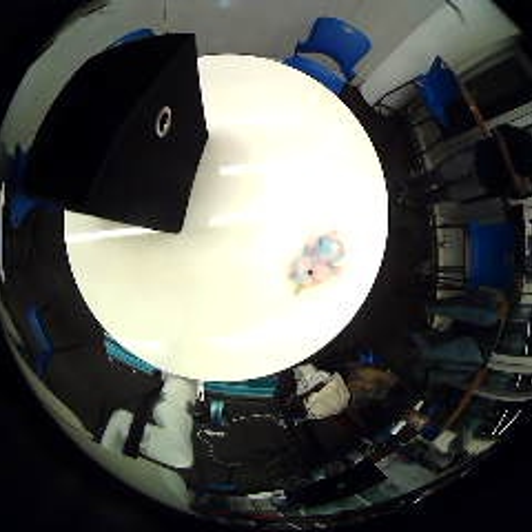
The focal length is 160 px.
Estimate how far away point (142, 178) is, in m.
0.163
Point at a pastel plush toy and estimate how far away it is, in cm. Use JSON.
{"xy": [318, 260], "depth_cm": 37.8}
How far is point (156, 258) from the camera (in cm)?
32.3
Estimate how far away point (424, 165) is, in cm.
183.9
